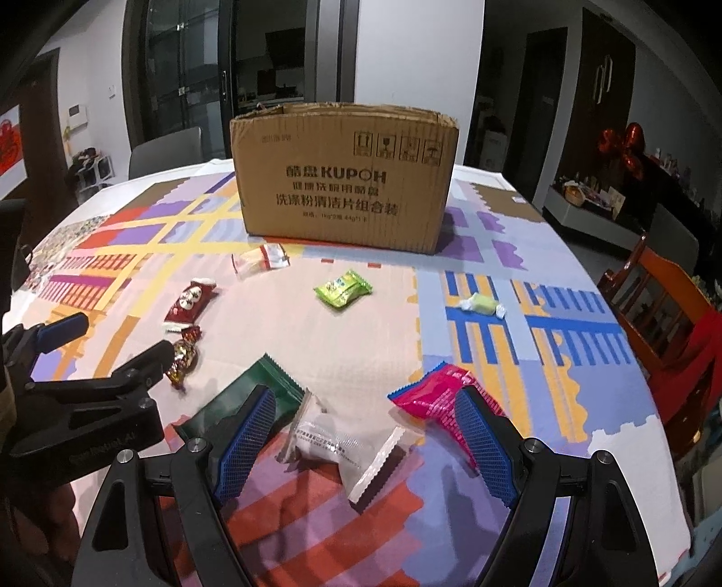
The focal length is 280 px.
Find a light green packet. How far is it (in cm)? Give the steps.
Pixel: (343, 289)
Opposite edges: (322, 302), (365, 279)
Size in the image = √((365 - 322)² + (302 - 279)²) = 49 px
Actual size ≈ 4.6 cm
Depth = focal length · actual size / size in the image = 280 · 4.6 / 49 = 26.3 cm
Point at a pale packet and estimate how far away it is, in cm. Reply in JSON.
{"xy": [260, 260], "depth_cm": 27.5}
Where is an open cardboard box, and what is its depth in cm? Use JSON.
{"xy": [343, 181], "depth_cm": 25.6}
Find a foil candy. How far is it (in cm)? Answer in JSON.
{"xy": [183, 357], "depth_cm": 18.3}
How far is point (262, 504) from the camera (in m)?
0.130
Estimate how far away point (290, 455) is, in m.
0.144
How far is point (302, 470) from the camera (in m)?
0.149
